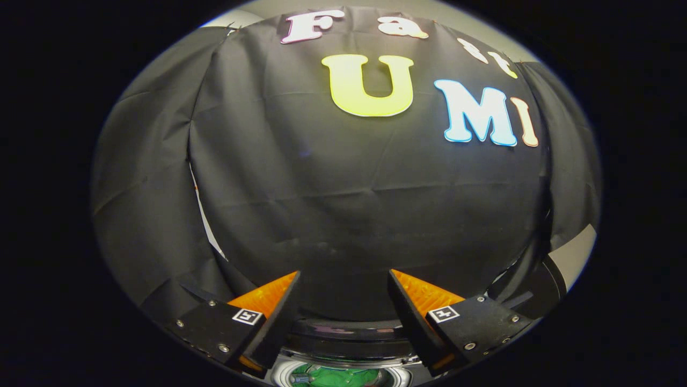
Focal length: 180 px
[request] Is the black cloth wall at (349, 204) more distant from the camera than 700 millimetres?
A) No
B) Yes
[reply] A
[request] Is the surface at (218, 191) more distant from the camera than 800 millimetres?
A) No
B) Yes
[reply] A
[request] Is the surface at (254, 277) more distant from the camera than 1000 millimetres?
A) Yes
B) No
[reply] B
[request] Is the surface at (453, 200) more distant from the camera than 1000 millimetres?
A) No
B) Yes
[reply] A
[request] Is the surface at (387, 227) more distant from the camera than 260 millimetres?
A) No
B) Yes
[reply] B
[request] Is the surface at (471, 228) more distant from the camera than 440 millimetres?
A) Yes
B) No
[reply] A
